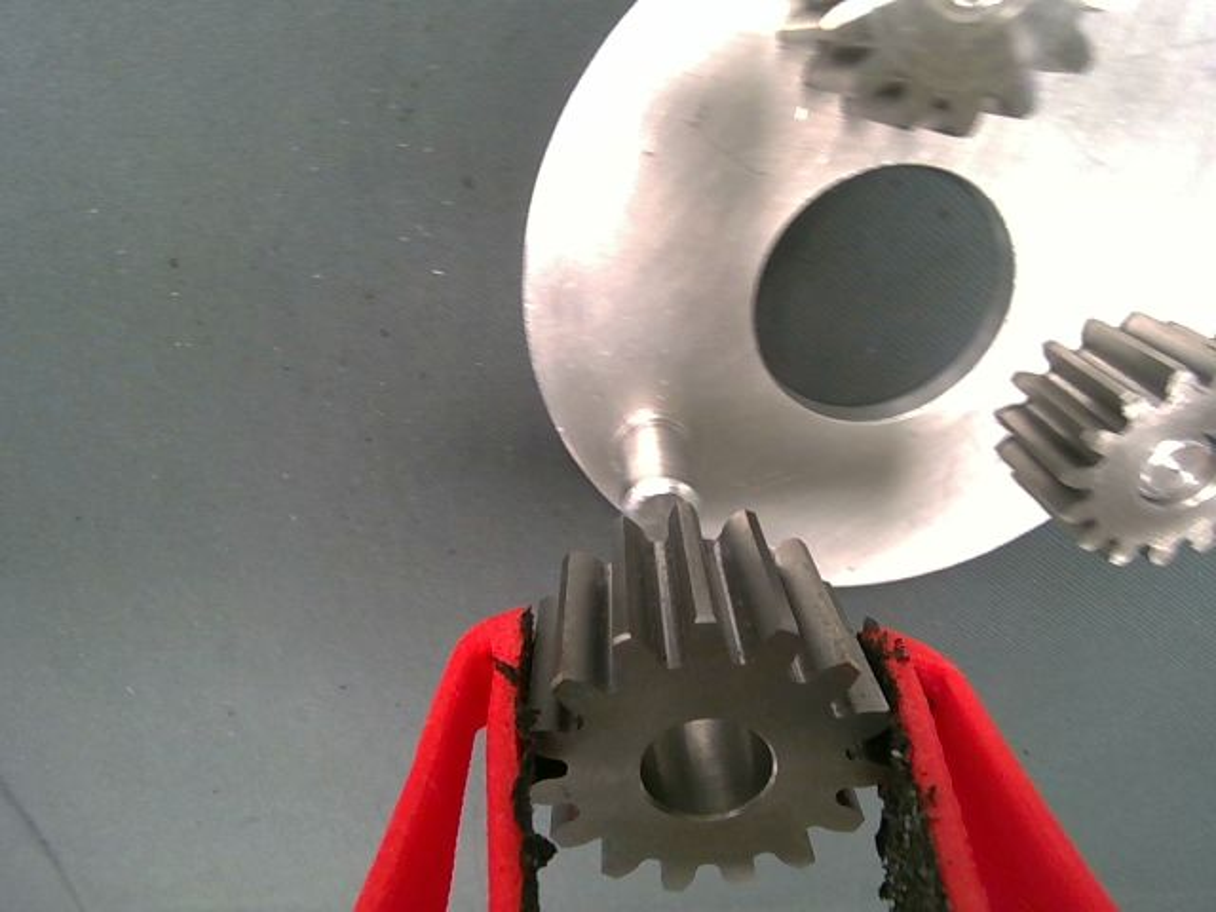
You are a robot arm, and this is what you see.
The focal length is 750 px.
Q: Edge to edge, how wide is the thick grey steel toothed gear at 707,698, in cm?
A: 3.8 cm
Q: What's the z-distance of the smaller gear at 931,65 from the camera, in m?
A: 0.101 m
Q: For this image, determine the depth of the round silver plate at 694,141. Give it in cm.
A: 12.8 cm
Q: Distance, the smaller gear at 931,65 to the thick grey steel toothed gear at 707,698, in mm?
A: 90 mm
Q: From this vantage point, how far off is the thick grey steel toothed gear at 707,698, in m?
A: 0.079 m
